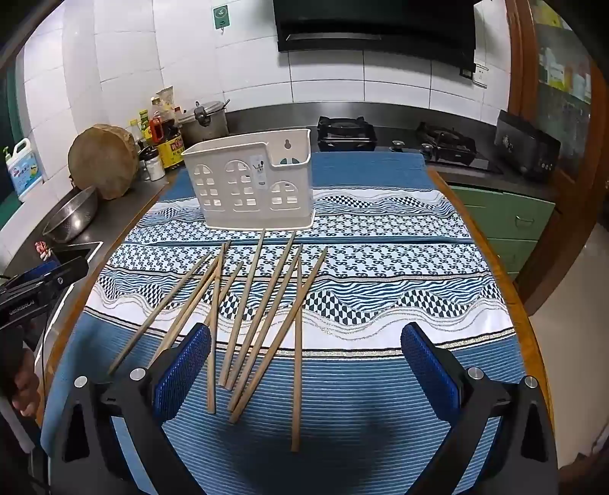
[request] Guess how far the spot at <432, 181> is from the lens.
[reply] about 18.2 inches
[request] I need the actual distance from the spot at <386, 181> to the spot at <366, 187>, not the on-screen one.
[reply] about 2.1 inches
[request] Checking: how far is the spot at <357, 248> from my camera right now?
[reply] about 12.9 inches
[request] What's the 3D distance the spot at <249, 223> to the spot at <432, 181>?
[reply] about 16.4 inches
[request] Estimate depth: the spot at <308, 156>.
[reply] about 12.0 inches
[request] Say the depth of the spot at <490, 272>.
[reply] about 10.6 inches
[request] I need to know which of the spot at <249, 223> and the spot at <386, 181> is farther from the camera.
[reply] the spot at <386, 181>
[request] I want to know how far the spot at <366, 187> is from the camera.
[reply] about 17.8 inches
